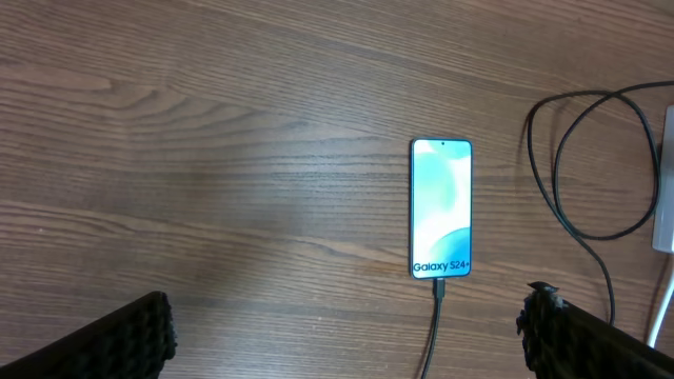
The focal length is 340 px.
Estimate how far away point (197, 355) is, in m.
0.338
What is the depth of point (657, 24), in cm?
47.2
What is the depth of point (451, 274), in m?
0.392
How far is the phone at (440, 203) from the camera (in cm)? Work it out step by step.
Real size ≈ 15.7 cm
Opposite edges: (440, 277), (441, 139)
Size in the image = √((441 − 440)² + (277 − 139)²) = 138 px
Distance from the camera = focal length × real size / size in the image = 340 × 15.7 / 138 = 38.7 cm
